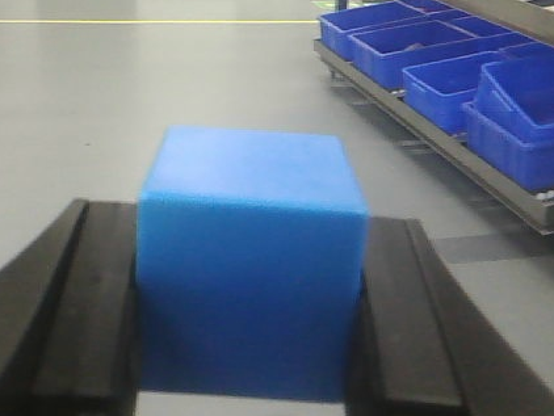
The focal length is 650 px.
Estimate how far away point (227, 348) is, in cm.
10.0
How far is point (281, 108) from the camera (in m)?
3.019
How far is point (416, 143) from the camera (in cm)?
269.4
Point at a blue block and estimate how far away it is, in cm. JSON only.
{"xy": [254, 217], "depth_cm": 9.0}
